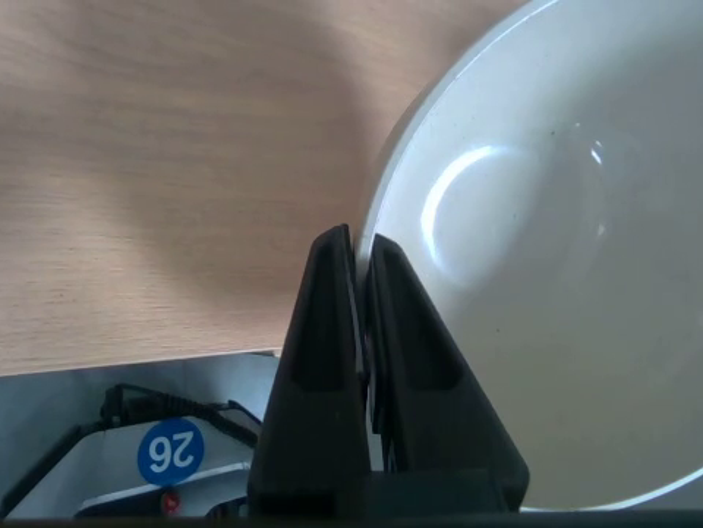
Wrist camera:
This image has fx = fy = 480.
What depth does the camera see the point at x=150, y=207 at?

132 millimeters

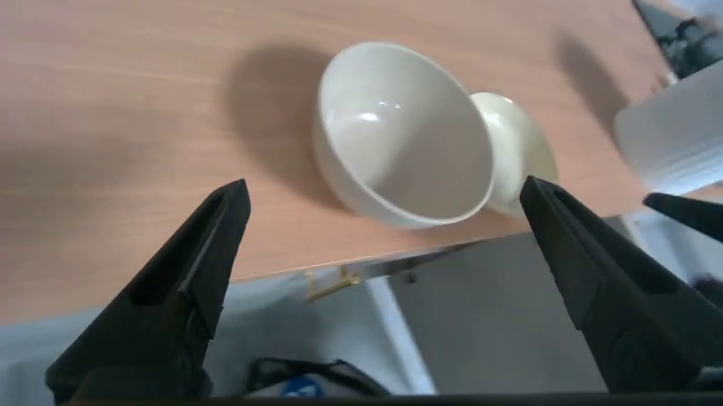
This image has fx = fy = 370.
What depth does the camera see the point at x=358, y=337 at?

1034 millimeters

